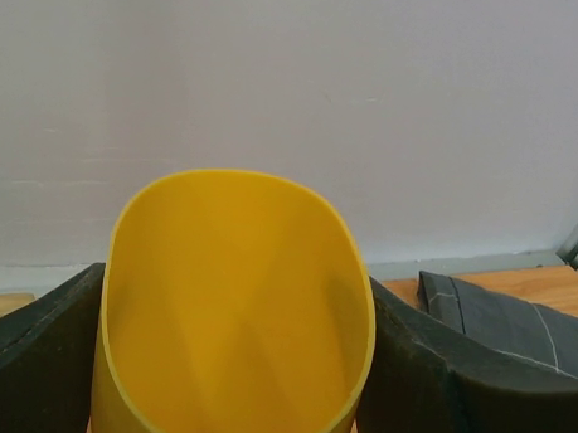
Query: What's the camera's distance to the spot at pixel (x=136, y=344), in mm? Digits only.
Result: 142
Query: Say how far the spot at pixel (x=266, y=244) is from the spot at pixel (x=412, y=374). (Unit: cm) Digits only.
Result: 7.2
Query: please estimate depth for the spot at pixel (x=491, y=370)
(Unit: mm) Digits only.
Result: 75
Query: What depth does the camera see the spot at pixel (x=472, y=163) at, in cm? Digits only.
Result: 43.7
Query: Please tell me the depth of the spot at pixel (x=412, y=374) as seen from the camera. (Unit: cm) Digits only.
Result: 8.8
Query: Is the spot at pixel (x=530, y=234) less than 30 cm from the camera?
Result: nope
